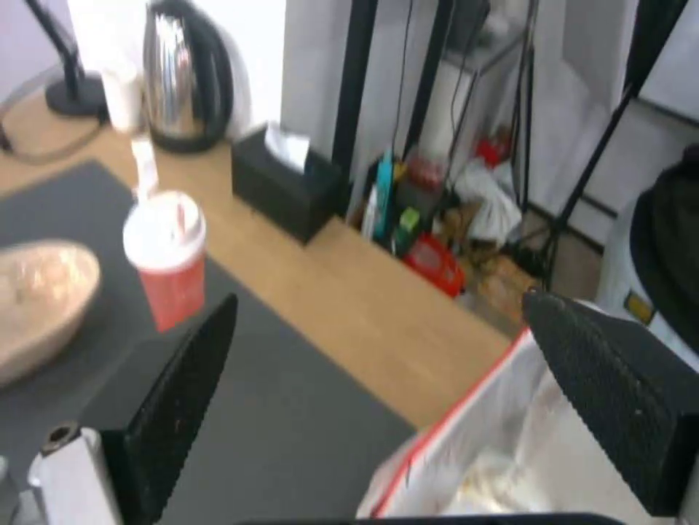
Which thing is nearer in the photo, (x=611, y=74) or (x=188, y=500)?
(x=188, y=500)

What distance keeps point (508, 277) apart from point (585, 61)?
884mm

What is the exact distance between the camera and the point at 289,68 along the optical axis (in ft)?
2.455

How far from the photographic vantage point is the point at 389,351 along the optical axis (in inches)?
24.55

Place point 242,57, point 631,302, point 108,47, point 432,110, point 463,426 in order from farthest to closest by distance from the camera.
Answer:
point 432,110, point 108,47, point 242,57, point 631,302, point 463,426

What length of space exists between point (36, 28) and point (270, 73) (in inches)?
32.97

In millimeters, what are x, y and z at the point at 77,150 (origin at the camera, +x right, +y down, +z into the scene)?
(-594, -183, 759)

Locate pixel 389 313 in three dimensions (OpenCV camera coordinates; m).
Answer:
(0.075, 0.073, 0.676)

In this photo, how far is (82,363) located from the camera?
0.493 m

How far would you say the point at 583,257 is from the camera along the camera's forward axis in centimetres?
234.7

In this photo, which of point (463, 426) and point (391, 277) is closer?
point (463, 426)

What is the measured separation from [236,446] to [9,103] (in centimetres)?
84.4

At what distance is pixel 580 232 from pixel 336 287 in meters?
2.455

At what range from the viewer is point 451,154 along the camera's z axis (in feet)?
5.585

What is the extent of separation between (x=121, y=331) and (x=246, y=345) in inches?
7.30

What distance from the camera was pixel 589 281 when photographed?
220.6cm

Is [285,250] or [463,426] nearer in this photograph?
[463,426]

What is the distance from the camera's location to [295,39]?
725 mm

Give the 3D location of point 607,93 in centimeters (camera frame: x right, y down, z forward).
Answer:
(89.0, -44.0, 121.0)

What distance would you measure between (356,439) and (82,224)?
0.572 m

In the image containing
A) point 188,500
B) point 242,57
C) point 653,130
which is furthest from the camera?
point 653,130

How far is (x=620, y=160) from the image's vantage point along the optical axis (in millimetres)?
2234

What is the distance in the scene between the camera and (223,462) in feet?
1.502
